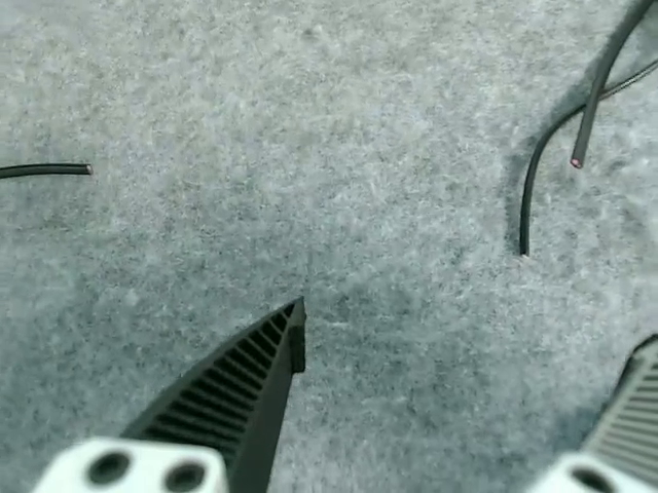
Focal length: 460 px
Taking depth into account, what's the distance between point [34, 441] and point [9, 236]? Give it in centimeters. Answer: 9
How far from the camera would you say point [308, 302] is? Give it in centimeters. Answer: 19
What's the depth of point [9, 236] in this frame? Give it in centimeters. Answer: 21
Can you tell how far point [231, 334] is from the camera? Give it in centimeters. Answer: 19
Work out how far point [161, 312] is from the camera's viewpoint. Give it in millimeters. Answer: 191
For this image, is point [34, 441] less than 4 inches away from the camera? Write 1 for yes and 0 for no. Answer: 0
